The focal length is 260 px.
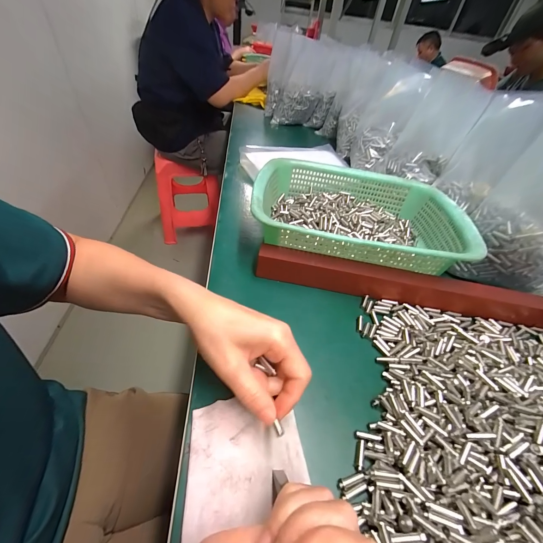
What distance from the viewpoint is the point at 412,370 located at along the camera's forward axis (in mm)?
255

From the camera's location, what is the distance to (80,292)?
0.900 ft

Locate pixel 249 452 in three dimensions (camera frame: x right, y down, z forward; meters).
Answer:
(-0.017, 0.138, 0.197)

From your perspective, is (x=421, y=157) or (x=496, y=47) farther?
(x=496, y=47)

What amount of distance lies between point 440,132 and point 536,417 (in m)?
0.441

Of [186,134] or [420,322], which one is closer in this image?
[420,322]

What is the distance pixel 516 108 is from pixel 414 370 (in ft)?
1.238

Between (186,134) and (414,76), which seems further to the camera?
(186,134)

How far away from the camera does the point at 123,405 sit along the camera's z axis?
0.389 meters

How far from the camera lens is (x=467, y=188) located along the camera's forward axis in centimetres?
43.0

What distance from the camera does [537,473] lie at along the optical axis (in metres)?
0.198

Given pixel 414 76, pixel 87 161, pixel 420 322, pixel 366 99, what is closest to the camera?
pixel 420 322

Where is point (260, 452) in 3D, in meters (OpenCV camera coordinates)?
(-0.009, 0.139, 0.198)

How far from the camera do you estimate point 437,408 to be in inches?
8.70

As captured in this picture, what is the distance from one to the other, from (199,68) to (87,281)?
99.7 centimetres

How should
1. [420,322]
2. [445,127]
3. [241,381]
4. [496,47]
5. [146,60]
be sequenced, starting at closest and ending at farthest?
[241,381]
[420,322]
[445,127]
[146,60]
[496,47]

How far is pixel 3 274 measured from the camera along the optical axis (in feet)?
0.623

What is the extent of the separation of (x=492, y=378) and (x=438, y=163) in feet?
1.246

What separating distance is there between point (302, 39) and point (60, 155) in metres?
1.462

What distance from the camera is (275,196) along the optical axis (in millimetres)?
459

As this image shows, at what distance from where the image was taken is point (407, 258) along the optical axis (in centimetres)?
31.6

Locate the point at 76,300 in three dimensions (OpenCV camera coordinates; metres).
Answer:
(-0.222, 0.033, 0.294)

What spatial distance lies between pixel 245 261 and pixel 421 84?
0.511 m
